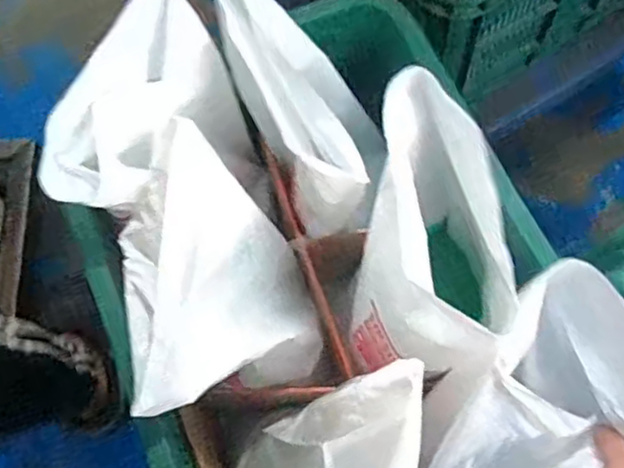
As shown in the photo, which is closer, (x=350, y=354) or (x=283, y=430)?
(x=283, y=430)

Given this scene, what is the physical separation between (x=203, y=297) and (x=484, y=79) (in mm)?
604

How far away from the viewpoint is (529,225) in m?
0.553

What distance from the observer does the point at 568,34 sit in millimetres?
1016

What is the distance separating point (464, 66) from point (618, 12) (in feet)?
1.529

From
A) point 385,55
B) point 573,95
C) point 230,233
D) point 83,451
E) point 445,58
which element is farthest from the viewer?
point 573,95

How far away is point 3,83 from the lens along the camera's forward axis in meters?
1.330

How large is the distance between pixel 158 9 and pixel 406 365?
35.7 centimetres

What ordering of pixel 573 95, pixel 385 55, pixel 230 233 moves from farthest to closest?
pixel 573 95
pixel 385 55
pixel 230 233

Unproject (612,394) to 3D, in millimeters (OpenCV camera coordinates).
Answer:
(230, 123, 501)

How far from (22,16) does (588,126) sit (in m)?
1.195

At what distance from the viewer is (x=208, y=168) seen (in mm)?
535

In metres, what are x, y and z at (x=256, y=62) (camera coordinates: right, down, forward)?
(-0.047, -0.145, 0.554)

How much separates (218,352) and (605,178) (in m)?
0.977

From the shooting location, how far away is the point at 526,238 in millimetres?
552

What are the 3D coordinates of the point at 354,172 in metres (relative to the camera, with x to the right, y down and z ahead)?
(0.034, -0.049, 0.520)

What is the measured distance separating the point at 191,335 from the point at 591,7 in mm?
816

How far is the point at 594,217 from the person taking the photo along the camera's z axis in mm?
1178

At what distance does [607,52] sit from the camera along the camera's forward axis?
1194 millimetres

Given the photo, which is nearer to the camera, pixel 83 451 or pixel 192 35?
pixel 192 35

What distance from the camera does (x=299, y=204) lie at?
675mm

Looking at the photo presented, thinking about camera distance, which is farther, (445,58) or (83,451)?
(83,451)

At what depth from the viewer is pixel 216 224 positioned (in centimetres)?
54.8
